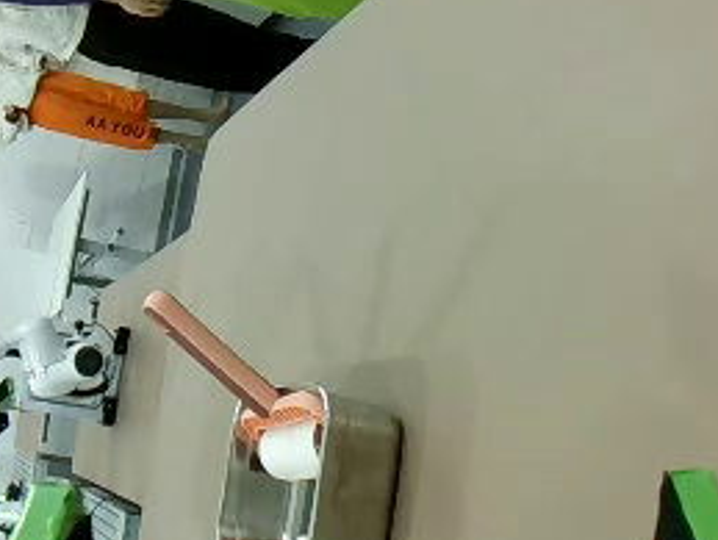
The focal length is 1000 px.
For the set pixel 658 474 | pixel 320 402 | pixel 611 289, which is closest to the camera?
pixel 658 474

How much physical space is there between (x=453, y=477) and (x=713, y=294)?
8.15 inches

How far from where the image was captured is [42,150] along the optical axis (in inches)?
187.46

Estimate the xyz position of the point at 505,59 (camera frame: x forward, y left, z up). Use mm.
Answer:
(601, -89, 128)

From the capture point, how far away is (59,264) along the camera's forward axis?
4468 millimetres

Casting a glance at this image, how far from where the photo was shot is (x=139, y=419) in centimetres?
229.0

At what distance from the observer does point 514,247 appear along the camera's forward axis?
54.4cm

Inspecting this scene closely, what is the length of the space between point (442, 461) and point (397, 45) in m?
0.344

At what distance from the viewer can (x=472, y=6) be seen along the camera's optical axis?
654 mm

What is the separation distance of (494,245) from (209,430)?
507 mm

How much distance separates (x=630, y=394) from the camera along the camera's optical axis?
0.429 m

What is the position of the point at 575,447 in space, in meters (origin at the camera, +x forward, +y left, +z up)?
(0.455, -0.100, -0.083)

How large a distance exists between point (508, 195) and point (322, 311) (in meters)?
0.259

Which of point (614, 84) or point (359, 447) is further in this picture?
point (359, 447)

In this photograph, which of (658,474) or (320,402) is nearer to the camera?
(658,474)

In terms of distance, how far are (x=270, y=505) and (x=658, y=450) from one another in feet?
1.296

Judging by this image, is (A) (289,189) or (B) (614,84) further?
(A) (289,189)

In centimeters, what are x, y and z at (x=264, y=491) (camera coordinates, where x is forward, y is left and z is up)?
(73.7, 7.0, -16.5)

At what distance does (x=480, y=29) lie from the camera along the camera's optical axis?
2.104 ft

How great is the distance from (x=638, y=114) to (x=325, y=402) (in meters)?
0.248

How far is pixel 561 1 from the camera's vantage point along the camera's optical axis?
1.814 feet

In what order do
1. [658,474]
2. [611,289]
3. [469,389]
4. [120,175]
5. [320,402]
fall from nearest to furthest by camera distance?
[658,474]
[611,289]
[469,389]
[320,402]
[120,175]

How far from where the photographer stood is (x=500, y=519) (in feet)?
1.633
